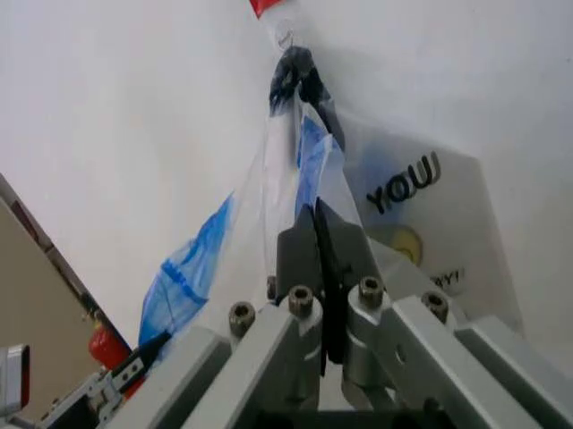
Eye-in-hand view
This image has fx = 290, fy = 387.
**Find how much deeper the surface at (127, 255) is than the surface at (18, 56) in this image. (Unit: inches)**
approx. 5.5 inches

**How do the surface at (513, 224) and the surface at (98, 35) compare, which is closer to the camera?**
the surface at (513, 224)

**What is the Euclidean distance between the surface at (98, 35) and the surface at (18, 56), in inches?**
approx. 8.2 inches

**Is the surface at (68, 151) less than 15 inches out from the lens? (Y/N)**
N

